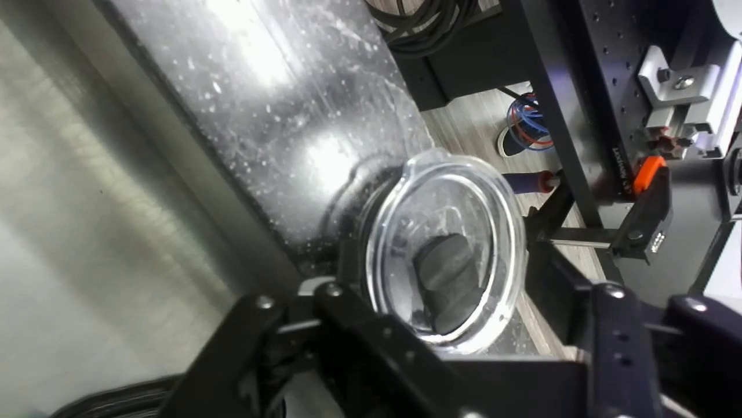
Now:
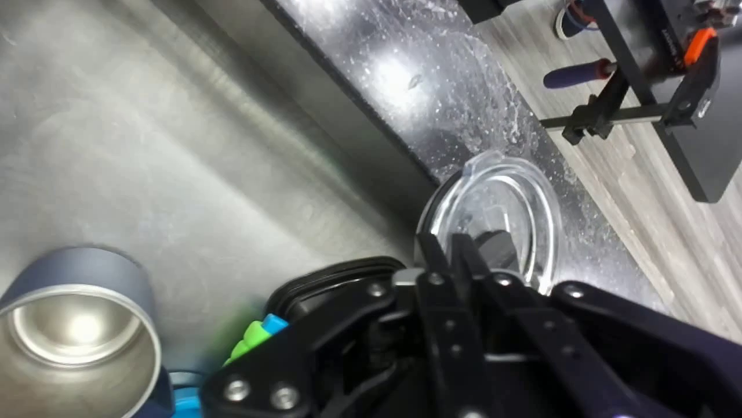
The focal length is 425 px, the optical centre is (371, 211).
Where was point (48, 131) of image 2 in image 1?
out of view
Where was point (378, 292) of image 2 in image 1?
on the gripper
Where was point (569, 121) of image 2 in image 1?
hidden
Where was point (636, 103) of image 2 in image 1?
[580, 224]
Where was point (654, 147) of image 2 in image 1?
hidden
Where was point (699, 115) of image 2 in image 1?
[652, 249]
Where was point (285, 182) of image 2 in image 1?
[117, 246]
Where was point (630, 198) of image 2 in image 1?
hidden
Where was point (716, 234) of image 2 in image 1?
hidden
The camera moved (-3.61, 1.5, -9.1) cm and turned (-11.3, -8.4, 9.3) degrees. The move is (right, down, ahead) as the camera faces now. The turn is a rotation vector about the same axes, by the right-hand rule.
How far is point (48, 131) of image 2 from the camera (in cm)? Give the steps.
Same point in image 1: out of view, so can't triangulate
Depth: about 28.0 cm
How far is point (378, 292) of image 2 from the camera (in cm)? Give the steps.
Same point in image 1: it moves with the camera, so can't triangulate
Depth: about 11.8 cm
